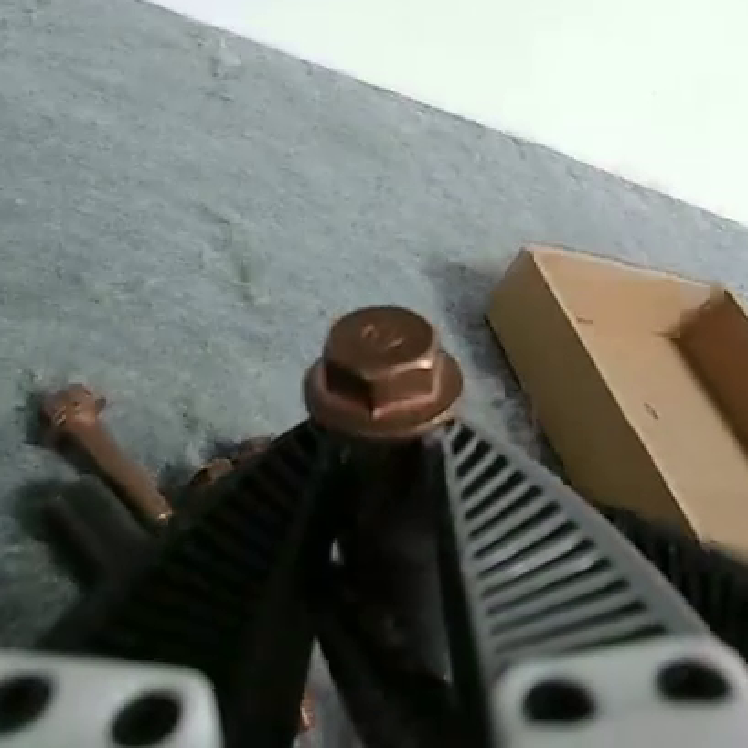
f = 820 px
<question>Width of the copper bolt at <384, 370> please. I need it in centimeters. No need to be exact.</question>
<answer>2 cm</answer>
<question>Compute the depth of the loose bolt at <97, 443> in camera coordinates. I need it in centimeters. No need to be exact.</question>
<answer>24 cm</answer>
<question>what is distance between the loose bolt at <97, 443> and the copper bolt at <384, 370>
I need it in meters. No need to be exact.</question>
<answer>0.15 m</answer>
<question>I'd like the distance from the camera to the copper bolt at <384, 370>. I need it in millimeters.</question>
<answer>112 mm</answer>
